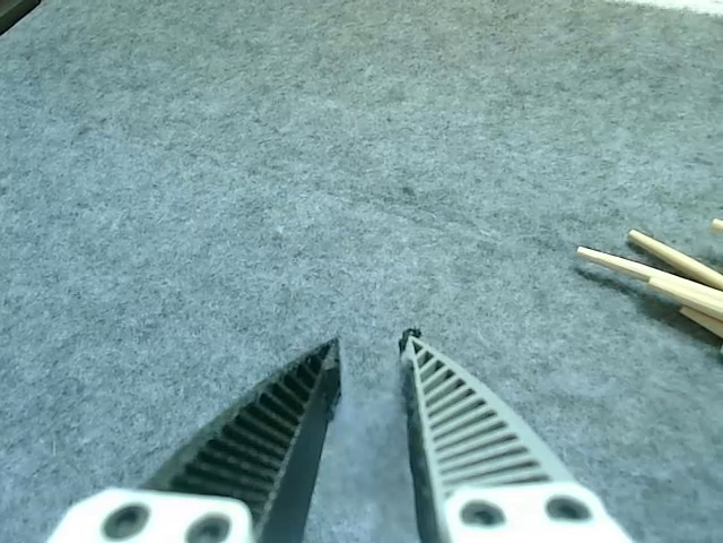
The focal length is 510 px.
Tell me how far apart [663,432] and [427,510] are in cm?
11.2

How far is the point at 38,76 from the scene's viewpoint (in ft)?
1.150

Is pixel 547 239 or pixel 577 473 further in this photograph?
pixel 547 239

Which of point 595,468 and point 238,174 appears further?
point 238,174

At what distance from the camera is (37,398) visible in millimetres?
213

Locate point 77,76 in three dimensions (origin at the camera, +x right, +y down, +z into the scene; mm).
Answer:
(-190, -130, 342)

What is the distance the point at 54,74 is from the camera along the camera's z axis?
1.143ft

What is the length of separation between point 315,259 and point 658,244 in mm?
135

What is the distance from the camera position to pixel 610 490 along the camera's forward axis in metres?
0.156

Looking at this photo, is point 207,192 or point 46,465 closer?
point 46,465

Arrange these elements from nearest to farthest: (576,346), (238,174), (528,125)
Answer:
(576,346), (528,125), (238,174)

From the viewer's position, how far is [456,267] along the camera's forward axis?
0.208 meters

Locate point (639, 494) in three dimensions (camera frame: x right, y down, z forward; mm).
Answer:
(84, 67, 154)

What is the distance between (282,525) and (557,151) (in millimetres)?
199

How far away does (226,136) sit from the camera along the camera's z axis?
0.281 m

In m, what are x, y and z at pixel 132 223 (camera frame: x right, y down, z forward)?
(-0.115, -0.024, 0.258)

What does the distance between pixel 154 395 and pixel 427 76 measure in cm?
20.7

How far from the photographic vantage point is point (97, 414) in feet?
0.669

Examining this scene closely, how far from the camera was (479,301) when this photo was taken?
0.649 ft

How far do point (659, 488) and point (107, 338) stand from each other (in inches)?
8.46

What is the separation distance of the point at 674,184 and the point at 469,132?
0.090 meters

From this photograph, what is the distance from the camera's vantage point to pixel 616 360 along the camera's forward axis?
176 mm

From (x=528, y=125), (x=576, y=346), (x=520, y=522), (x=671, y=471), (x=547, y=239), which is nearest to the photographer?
(x=520, y=522)
